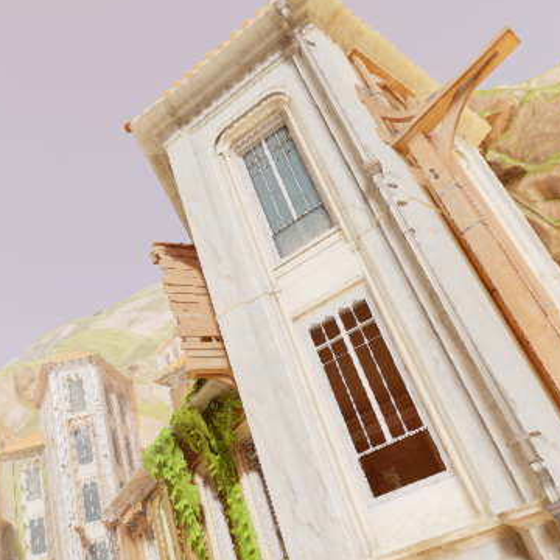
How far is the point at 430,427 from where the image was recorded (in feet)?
19.4

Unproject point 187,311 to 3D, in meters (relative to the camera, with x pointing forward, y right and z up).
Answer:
(10.01, -1.89, -0.68)

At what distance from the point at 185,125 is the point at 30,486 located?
35325mm

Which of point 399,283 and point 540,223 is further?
point 540,223

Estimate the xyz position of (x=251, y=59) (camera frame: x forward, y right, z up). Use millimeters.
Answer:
(9359, -537, 3774)

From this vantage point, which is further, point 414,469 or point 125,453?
point 125,453

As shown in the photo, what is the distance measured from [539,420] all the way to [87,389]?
112 feet

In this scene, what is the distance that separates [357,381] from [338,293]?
5397 millimetres

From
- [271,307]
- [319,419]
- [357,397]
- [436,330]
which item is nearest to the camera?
[436,330]

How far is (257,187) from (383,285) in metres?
3.37

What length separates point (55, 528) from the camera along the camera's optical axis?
32.0 meters

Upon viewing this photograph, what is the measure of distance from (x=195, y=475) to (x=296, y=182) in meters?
8.05

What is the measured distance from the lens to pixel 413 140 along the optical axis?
24.5 feet

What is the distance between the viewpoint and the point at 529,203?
1157cm

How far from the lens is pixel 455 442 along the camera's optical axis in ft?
18.2

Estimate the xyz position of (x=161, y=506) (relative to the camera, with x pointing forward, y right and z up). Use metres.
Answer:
(14.18, -3.64, -6.90)

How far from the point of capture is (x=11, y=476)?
112ft

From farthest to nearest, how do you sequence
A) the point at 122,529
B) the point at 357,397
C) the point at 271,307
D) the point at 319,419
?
the point at 122,529 > the point at 357,397 > the point at 271,307 > the point at 319,419

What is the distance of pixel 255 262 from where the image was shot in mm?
7888

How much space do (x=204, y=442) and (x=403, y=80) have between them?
349 inches

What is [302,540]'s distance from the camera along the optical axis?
569cm

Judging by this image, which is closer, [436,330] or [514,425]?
[514,425]

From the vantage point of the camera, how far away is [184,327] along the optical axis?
9.71 meters
